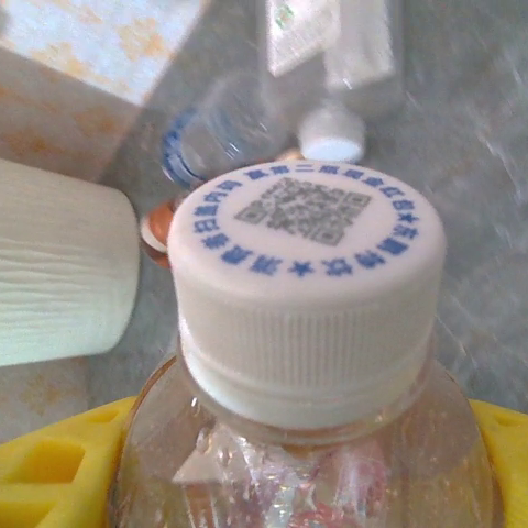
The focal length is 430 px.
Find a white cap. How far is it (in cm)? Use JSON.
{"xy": [308, 263], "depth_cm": 5.8}
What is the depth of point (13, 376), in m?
0.628
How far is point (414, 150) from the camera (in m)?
0.259
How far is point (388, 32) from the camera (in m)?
0.251
